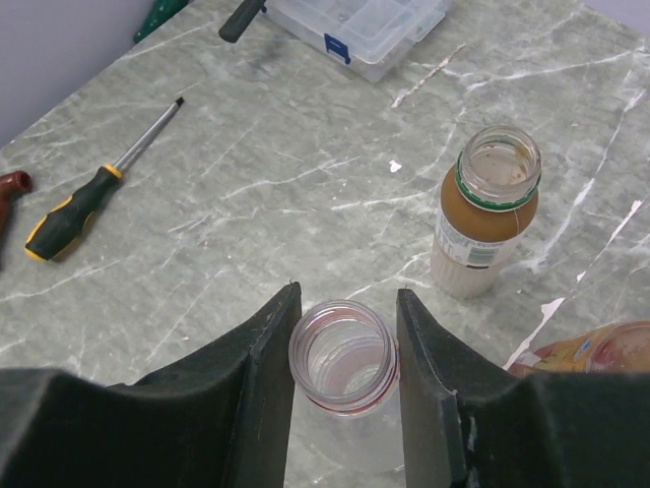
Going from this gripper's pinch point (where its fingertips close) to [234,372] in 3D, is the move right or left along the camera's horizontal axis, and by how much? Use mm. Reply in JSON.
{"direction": "left", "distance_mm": 24}

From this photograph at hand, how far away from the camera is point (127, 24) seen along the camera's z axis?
0.519 metres

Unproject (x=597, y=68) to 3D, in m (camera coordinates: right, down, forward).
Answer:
(0.262, -0.169, 0.397)

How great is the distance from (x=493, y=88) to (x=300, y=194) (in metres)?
0.211

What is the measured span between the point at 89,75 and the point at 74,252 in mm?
229

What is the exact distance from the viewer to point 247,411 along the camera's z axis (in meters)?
0.083

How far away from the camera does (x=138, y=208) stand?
0.427 metres

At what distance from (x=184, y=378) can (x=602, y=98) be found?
44.7 centimetres

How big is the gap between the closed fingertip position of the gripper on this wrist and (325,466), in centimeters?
22.2

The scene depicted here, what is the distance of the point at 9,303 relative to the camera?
1.361 ft

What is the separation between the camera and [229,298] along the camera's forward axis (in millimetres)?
380

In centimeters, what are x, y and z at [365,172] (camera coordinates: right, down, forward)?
(3.7, -6.5, 39.9)

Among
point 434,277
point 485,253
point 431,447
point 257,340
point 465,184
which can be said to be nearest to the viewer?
point 431,447

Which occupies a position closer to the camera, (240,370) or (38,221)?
(240,370)

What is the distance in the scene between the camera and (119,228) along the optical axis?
1.389 ft

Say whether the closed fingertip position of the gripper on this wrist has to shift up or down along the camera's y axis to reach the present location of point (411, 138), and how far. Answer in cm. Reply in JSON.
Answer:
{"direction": "up", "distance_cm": 11.6}

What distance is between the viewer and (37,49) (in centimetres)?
47.3

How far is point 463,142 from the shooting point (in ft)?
1.289

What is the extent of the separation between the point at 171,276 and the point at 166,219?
0.056 m

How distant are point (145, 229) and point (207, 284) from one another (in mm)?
85

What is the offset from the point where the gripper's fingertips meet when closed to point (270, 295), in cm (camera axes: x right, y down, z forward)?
(-5.3, 2.5, 22.5)

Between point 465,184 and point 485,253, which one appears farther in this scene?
point 485,253

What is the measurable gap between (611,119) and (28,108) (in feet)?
1.947

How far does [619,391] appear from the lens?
0.101ft

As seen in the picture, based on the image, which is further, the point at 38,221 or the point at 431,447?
the point at 38,221

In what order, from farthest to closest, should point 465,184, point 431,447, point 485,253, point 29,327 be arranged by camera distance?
point 29,327
point 485,253
point 465,184
point 431,447

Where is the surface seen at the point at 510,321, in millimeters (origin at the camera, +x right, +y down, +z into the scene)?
(144, 60, 331)
